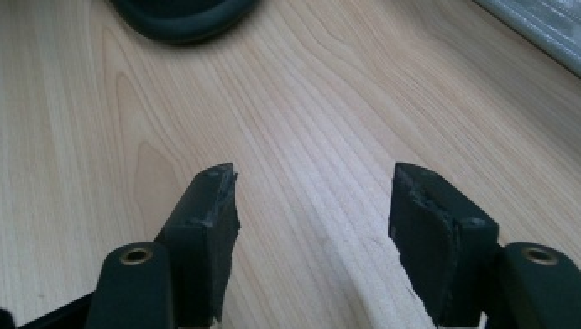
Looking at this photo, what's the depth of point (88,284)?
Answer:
15.9 centimeters.
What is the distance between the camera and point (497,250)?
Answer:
Maybe 7.2 centimeters.
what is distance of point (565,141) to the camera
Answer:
Point (565,141) sits about 17.5 centimeters away.
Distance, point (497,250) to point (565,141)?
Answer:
roughly 14.0 centimeters
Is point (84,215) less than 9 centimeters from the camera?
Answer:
no
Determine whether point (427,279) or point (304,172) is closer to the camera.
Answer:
Closer: point (427,279)
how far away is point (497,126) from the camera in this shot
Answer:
The depth is 18.2 centimeters.
